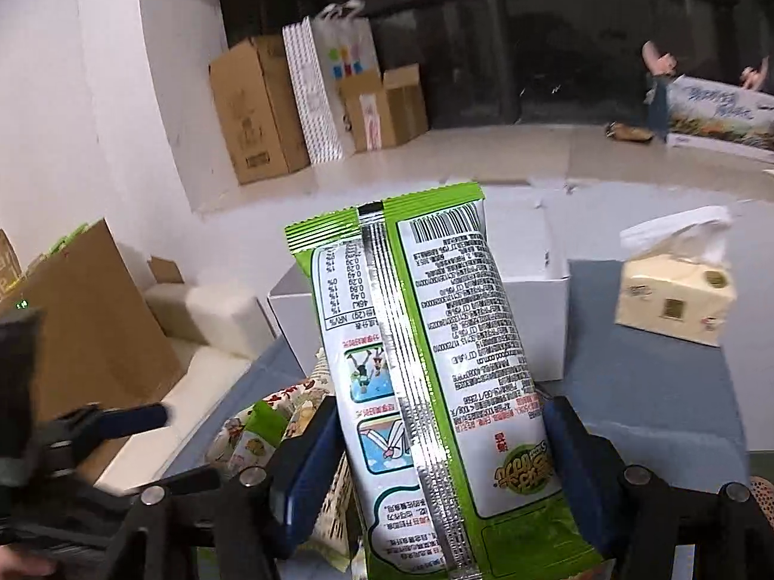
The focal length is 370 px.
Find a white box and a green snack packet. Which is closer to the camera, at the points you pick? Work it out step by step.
White box: pixel (533, 268), depth ≈ 49.6 cm
Green snack packet: pixel (466, 516), depth ≈ 9.5 cm
Compare the depths: 9.5 < 49.6
Closer: green snack packet
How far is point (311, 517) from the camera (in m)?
0.076
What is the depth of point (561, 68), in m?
0.801
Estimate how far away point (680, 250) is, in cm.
33.4
